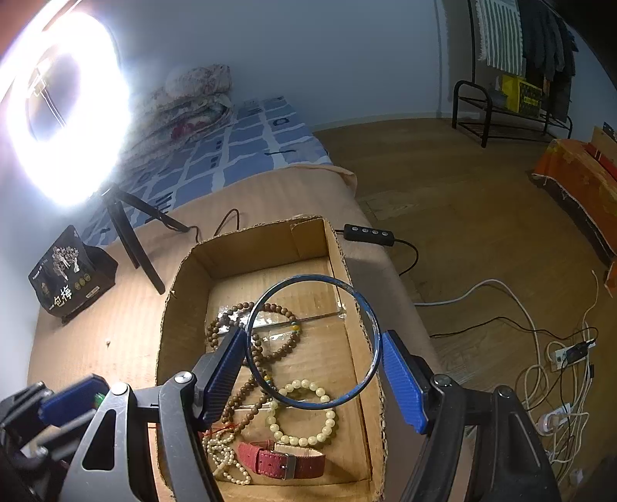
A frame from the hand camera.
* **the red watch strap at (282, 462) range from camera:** 11.2 centimetres
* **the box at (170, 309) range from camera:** 20.7 centimetres
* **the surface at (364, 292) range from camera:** 26.2 centimetres
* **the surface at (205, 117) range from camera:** 77.8 centimetres
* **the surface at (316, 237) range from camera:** 25.5 centimetres
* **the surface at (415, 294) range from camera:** 58.7 centimetres
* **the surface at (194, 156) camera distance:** 70.1 centimetres
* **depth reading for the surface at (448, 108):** 130.4 centimetres
